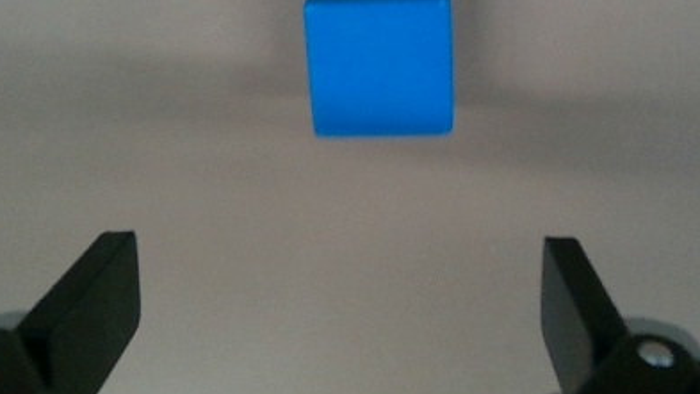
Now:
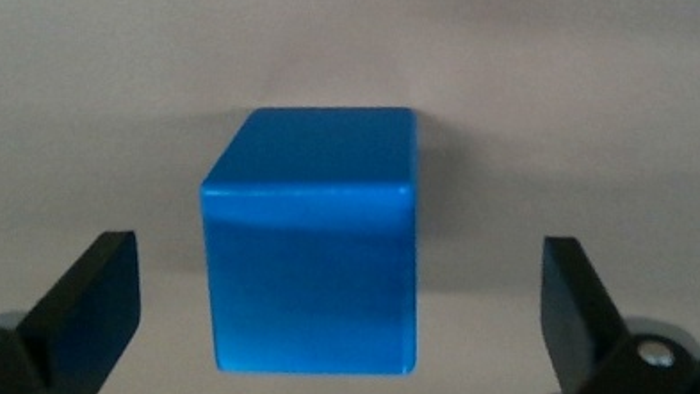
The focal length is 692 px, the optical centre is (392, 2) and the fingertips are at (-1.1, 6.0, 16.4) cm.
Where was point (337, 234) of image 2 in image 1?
[398, 32]
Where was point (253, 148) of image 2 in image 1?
out of view
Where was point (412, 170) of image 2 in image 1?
out of view
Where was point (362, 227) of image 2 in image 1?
[415, 27]
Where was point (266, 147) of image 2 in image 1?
out of view
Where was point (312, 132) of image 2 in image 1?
out of view
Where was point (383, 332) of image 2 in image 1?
[430, 101]
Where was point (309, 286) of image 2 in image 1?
[378, 70]
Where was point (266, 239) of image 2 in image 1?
[349, 39]
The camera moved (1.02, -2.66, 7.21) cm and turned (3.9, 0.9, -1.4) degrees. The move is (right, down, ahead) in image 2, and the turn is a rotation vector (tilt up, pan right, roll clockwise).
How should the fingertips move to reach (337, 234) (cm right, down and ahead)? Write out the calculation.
In image 1: (398, 32)
Lens distortion: small
Without the rotation = (398, 32) rotated by (-3.9, -0.9, 1.4) degrees = (386, 79)
Parallax in y = 79 - 234 = -155 px
Pixels from centre = 79 - 2 = 77 px
Depth = (focal length * move down - pixels from centre * move ahead) / parallax = (692 * (-2.66) - 77 * 7.21) / (-155) = (-1840.72 - 555.17) / (-155) = -2395.89 / (-155) = 15.5 cm
Right of the camera = (x - centre x) * depth / focal length = (337 - 392) * 15.5 / 692 = -1.2 cm
Down from the camera = (y - centre y) * depth / focal length = (234 - 2) * 15.5 / 692 = 5.2 cm
From the fingertips = (right, down, depth) - fingertips = (-1.2, 5.2, 15.5) - (-1.1, 6.0, 16.4) = (-0.1, -0.8, -0.9) cm
Would closing now pinch that exact spot? yes
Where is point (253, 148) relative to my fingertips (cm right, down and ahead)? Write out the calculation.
In image 1: out of view, so can't triangulate
Depth by eye ~ 17.5 cm
Right of the camera = (x - centre x) * depth / focal length = (253 - 392) * 17.5 / 692 = -3.5 cm
Down from the camera = (y - centre y) * depth / focal length = (148 - 2) * 17.5 / 692 = 3.7 cm
From the fingertips = (right, down, depth) - fingertips = (-3.5, 3.7, 17.5) - (-1.1, 6.0, 16.4) = (-2.4, -2.3, 1.1) cm
Would closing now pinch that exact spot? no
